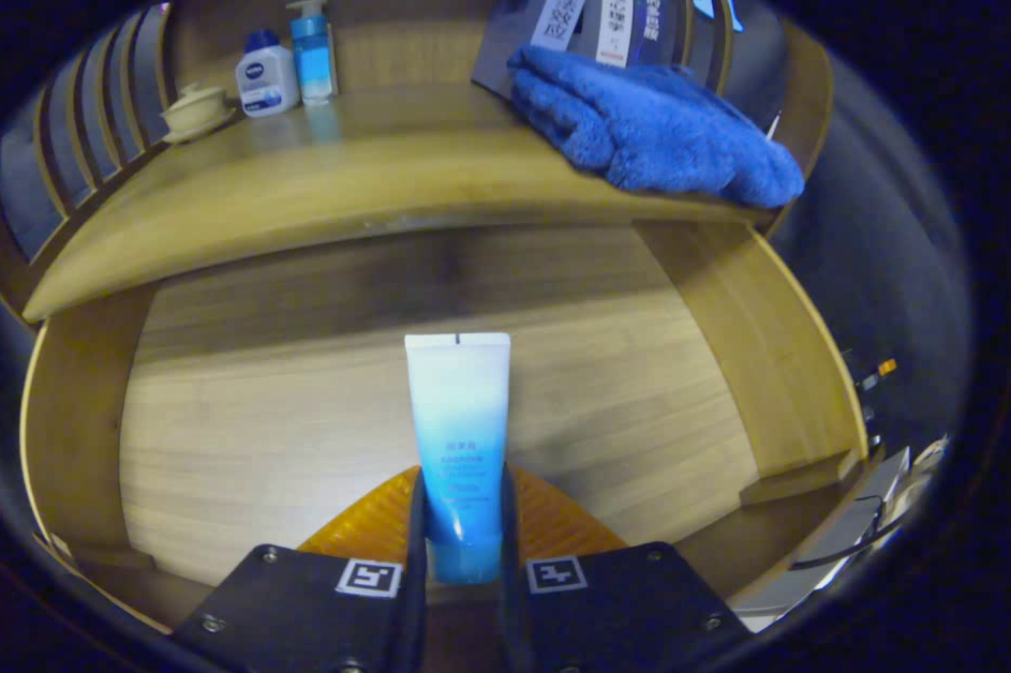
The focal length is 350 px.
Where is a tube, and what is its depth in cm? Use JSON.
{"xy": [458, 444], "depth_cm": 11.9}
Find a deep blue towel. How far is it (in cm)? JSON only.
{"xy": [651, 128], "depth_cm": 11.2}
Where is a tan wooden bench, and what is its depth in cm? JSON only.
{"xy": [285, 196], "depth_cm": 13.4}
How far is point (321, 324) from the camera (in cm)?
24.6
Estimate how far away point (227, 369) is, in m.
0.220
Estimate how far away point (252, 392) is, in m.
0.212
